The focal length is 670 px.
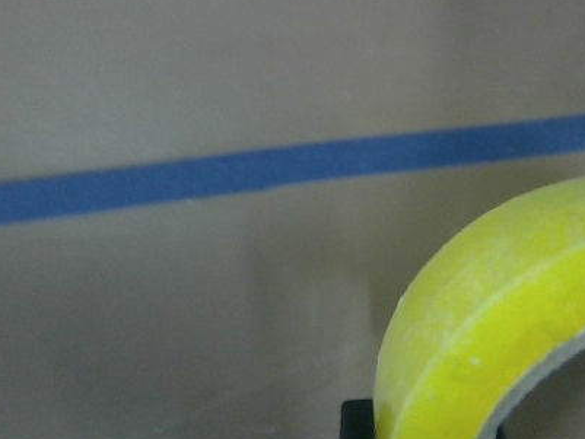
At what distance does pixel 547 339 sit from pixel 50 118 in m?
0.128

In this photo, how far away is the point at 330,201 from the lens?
0.590 ft

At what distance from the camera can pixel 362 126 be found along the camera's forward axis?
17.5cm

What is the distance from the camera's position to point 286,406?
0.639 ft

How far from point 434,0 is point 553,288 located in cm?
9.0

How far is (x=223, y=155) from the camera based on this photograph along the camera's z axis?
17.6cm

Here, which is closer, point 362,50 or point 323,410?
point 362,50

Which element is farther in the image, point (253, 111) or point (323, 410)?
point (323, 410)

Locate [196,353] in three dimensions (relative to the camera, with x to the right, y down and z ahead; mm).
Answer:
(-26, 37, 190)

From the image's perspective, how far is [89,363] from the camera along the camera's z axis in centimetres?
19.0

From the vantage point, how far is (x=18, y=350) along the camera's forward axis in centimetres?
18.8

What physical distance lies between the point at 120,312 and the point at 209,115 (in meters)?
0.058

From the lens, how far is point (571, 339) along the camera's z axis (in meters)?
0.109

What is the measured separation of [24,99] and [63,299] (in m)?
0.052

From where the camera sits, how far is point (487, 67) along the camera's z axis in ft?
0.563

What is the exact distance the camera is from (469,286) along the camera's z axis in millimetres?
119

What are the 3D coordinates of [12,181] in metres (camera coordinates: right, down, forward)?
(-0.069, -0.010, 0.177)

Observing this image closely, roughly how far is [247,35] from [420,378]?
9.7 cm

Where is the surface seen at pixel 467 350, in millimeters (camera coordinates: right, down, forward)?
(29, 22, 111)

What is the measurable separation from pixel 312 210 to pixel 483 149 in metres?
0.049
